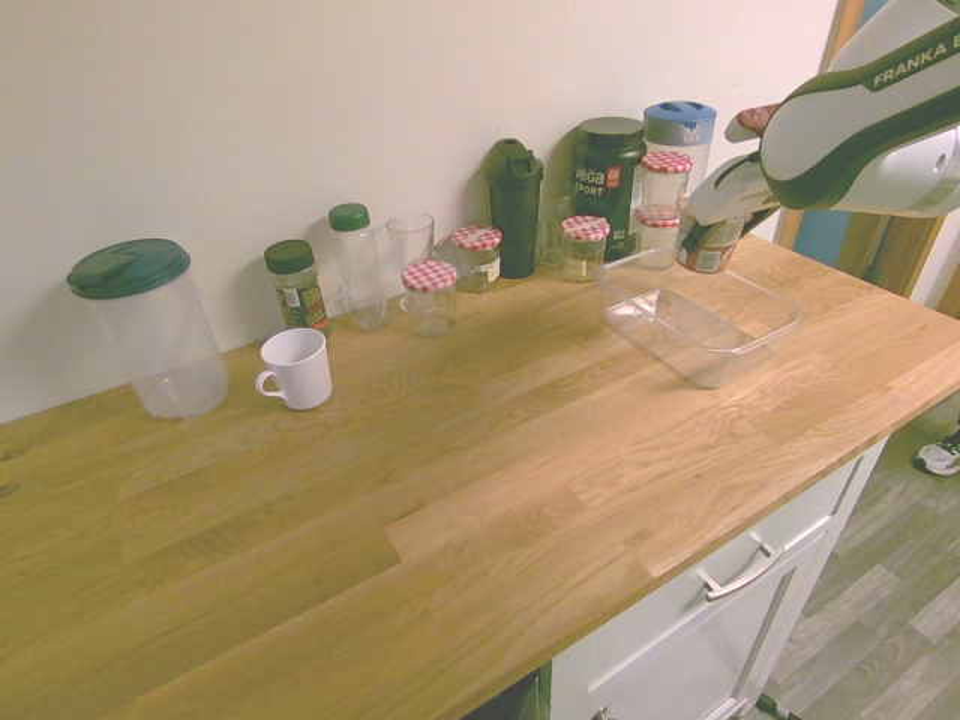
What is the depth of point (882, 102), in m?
0.399
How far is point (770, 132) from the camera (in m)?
0.479
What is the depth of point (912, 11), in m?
0.461
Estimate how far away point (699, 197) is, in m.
0.632
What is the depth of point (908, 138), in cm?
39.6
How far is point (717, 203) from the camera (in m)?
0.614
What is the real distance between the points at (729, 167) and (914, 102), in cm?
20.5
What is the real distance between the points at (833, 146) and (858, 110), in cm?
2.7
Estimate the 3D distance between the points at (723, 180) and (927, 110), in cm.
22.5
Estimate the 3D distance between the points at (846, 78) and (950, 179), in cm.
12.3
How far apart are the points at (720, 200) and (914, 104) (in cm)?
23.1
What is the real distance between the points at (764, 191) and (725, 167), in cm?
6.2
